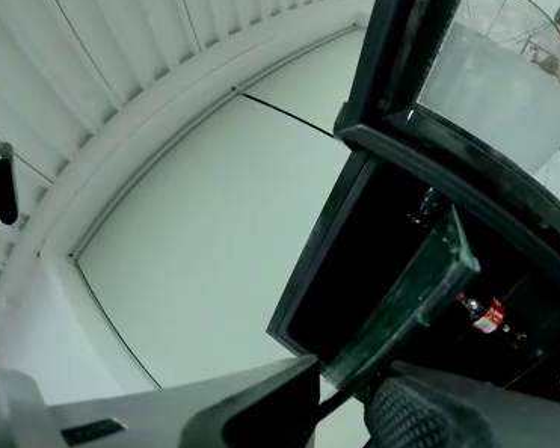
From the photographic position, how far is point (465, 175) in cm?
10.9

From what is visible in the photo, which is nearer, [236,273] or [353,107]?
[353,107]

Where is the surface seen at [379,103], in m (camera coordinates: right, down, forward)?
(0.067, -0.089, 0.143)

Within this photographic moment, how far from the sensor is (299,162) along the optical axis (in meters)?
1.30

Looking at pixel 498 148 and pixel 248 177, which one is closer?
pixel 498 148

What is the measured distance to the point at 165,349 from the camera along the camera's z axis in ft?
3.44

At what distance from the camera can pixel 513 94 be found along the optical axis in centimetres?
8.1

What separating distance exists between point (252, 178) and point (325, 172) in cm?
41.0

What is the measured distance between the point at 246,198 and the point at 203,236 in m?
0.30

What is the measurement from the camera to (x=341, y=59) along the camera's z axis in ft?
5.60

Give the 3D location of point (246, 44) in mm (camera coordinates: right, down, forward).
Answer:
(-339, -1422, 1629)

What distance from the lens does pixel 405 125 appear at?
0.449 feet

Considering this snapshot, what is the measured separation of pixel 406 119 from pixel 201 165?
146.1 cm

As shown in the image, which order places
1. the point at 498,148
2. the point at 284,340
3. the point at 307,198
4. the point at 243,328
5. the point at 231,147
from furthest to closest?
the point at 231,147
the point at 307,198
the point at 243,328
the point at 284,340
the point at 498,148

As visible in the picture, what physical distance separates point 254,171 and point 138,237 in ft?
2.60

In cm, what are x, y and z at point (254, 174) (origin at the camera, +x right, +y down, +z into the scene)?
(-15.1, -28.4, 133.1)

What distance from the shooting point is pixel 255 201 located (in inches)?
49.41

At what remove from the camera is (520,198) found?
3.67 inches

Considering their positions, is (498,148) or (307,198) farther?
(307,198)

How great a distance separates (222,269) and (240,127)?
0.94m

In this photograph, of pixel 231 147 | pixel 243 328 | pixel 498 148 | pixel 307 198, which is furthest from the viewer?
pixel 231 147

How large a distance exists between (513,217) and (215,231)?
1240 millimetres

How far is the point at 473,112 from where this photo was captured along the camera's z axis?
10.9 centimetres
